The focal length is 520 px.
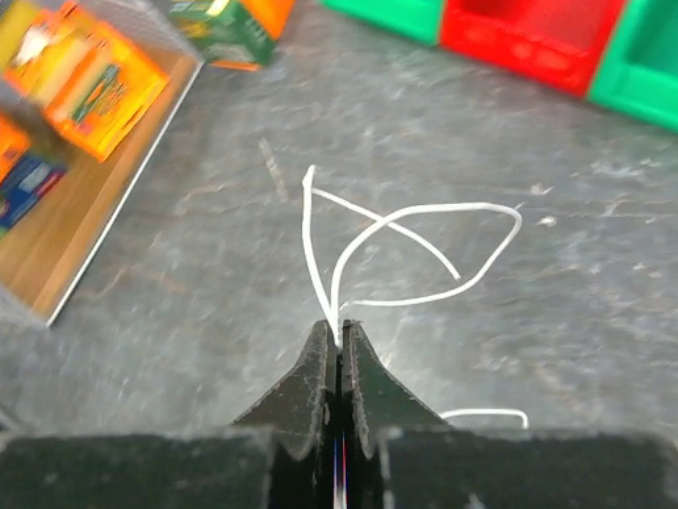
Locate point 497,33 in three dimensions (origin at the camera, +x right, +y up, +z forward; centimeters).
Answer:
(11.2, 15.6, 36.4)

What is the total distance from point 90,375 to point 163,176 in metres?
0.195

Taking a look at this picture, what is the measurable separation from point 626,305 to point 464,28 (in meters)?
0.226

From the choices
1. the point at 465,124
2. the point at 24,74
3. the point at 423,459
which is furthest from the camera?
the point at 24,74

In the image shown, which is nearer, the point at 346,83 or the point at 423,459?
the point at 423,459

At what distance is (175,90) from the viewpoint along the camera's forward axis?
1.679 feet

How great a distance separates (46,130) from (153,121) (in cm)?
10.9

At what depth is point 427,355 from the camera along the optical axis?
35.9cm

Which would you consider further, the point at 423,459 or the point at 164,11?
the point at 164,11

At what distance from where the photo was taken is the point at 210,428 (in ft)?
1.317

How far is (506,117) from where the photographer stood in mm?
391

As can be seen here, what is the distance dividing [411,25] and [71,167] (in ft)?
1.188

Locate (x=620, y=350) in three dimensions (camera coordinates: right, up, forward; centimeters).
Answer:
(17.8, -6.0, 31.8)

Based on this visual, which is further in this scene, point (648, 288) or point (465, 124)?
point (465, 124)

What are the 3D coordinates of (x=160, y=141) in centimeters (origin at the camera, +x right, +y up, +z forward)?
(-17.5, 11.1, 51.0)

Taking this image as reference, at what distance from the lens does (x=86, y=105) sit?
1.582ft

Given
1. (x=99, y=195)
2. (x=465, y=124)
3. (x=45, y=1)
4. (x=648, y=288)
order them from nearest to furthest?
(x=648, y=288), (x=465, y=124), (x=99, y=195), (x=45, y=1)

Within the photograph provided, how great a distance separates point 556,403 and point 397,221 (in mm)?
170

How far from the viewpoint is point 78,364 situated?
0.466 metres

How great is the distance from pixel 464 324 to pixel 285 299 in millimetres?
142

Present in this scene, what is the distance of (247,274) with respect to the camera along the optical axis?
1.413 feet

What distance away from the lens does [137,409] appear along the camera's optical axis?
1.411ft

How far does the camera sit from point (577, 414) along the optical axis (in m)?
0.315
